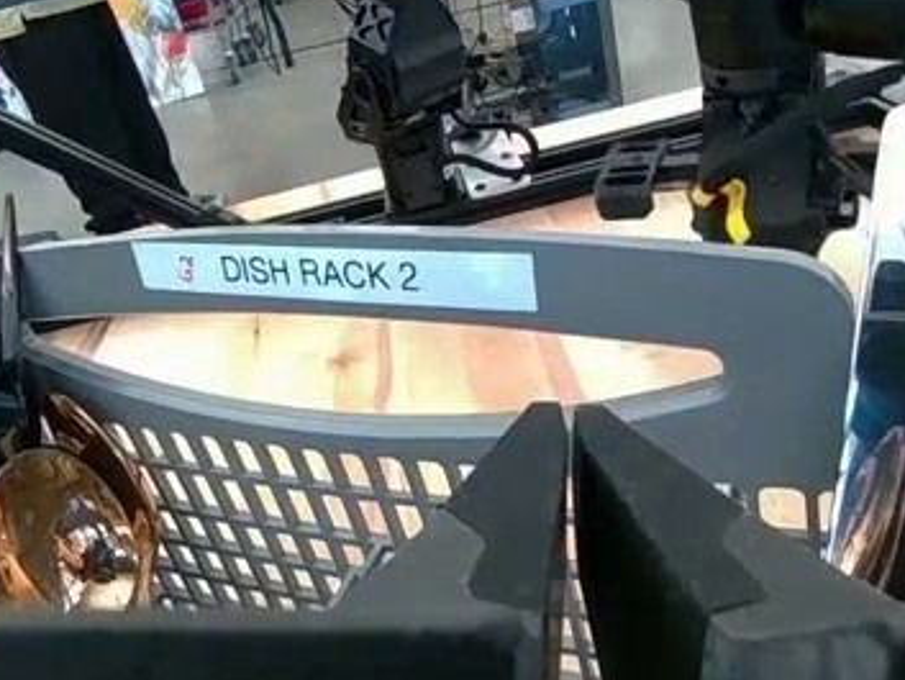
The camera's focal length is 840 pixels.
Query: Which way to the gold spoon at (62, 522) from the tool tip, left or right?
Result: It's left for the gold spoon at (62, 522).
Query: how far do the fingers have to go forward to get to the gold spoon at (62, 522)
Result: About 8.9 centimetres.
